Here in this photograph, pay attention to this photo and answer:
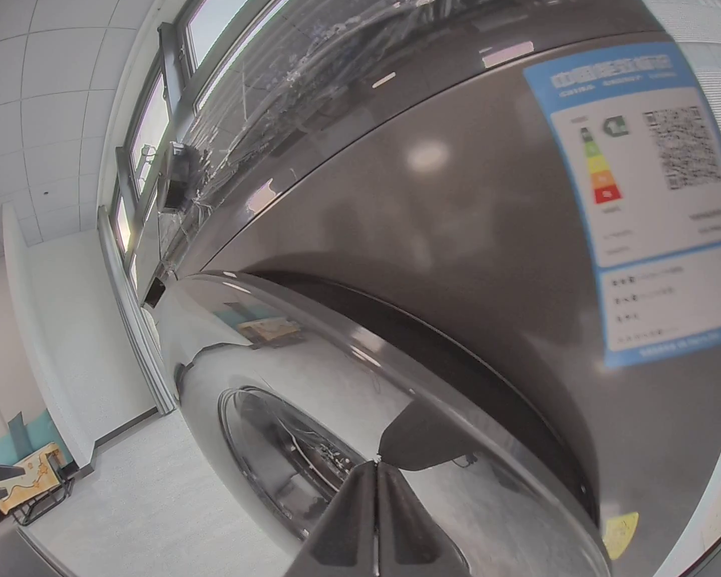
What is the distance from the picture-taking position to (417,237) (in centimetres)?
10.0

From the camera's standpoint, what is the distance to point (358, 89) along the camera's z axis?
0.094m

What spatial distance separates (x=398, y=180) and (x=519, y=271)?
56 mm

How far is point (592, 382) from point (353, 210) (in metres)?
0.119

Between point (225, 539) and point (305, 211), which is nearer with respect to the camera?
point (305, 211)

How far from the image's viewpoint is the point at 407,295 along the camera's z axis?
10.8 cm

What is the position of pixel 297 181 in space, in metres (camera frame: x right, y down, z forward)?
(-0.031, -0.052, 0.123)

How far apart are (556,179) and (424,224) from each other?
4.9 cm

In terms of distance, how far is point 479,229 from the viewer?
0.087m

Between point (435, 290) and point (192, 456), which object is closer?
point (435, 290)

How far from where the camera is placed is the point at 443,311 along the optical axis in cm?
10.1

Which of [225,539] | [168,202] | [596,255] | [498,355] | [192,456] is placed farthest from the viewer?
[192,456]

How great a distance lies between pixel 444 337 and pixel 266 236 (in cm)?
10.9

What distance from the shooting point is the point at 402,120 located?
9.0cm

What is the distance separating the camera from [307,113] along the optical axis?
4.21 inches

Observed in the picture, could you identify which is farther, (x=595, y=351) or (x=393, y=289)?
(x=393, y=289)

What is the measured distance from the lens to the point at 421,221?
3.83 inches

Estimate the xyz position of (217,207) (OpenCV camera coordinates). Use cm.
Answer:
(-9.3, -5.5, 15.9)

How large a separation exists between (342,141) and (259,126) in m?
0.050

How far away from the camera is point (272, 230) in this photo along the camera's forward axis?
14.0 centimetres

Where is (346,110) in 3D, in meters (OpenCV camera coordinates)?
(-0.006, -0.074, 0.099)

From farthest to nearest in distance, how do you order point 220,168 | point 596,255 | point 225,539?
point 225,539
point 220,168
point 596,255
